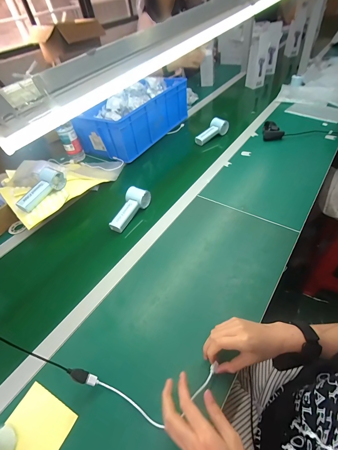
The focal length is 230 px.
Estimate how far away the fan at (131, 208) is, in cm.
66.4
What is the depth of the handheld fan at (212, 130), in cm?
92.8
